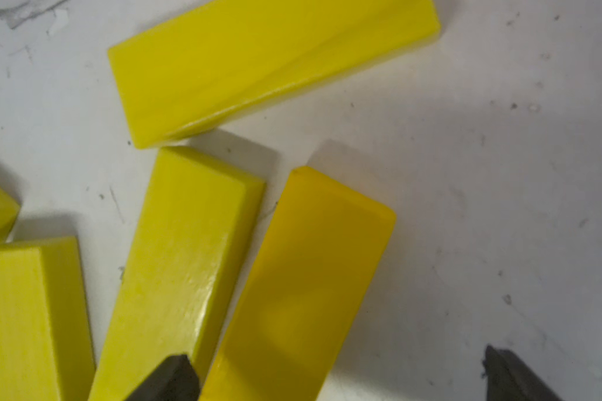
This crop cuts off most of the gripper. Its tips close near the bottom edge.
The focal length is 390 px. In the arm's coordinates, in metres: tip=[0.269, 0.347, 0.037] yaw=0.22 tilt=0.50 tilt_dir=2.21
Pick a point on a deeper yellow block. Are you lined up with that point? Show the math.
Deeper yellow block: at (298, 293)
Spot straight below the gripper: (344, 361)
Gap right in the picture ~ -0.013 m
Gap up in the picture ~ 0.016 m
Picture right, in the arm's axes = (cos(yaw), sin(yaw)) = (cos(0.22), sin(0.22)) = (0.976, 0.218)
Picture up, in the arm's axes = (-sin(yaw), cos(yaw)) = (-0.218, 0.976)
Move = gap right * picture right + gap up * picture up = -0.013 * (0.976, 0.218) + 0.016 * (-0.218, 0.976) = (-0.016, 0.013) m
Target = tip + move = (0.269, 0.347) + (-0.016, 0.013) = (0.253, 0.360) m
Length of the move = sqrt((-0.016)**2 + 0.013**2) = 0.021 m
Lined up (within 0.02 m)? 0.021 >= 0.02, so no
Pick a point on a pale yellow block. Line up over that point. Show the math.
Pale yellow block: at (176, 269)
Spot straight below the gripper: (344, 361)
Gap right in the picture ~ -0.051 m
Gap up in the picture ~ 0.019 m
Picture right, in the arm's axes = (cos(yaw), sin(yaw)) = (cos(0.22), sin(0.22)) = (0.976, 0.218)
Picture up, in the arm's axes = (-sin(yaw), cos(yaw)) = (-0.218, 0.976)
Move = gap right * picture right + gap up * picture up = -0.051 * (0.976, 0.218) + 0.019 * (-0.218, 0.976) = (-0.054, 0.007) m
Target = tip + move = (0.269, 0.347) + (-0.054, 0.007) = (0.215, 0.354) m
Length of the move = sqrt((-0.054)**2 + 0.007**2) = 0.054 m
Lined up already (within 0.02 m)? 0.054 >= 0.02, so no
